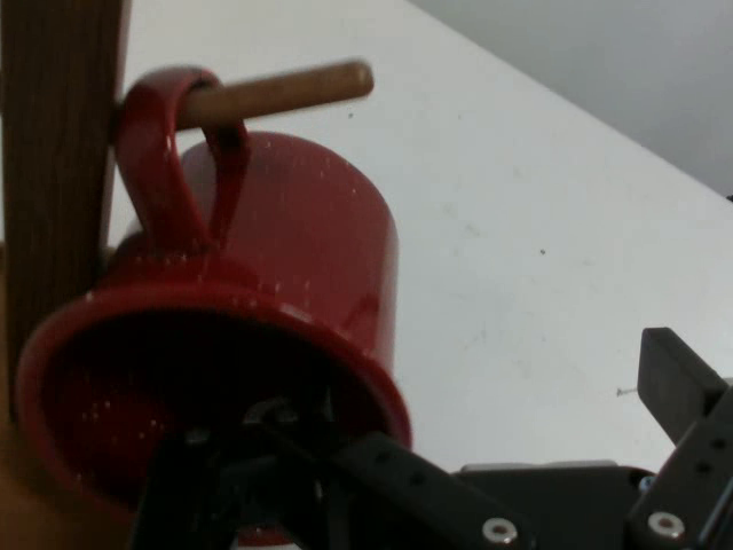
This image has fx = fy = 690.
range delta the spot at (x=464, y=122) minus the spot at (x=479, y=262) = 4.1 inches.
range delta the spot at (x=401, y=219) minus the low peg at (x=288, y=91) = 9.6 inches.
range delta the spot at (x=619, y=221) minus the spot at (x=80, y=229) = 11.9 inches.
range delta the spot at (x=452, y=441) minus the spot at (x=88, y=167) = 5.7 inches.
the spot at (x=80, y=229) / the low peg at (x=288, y=91) distance = 2.5 inches.
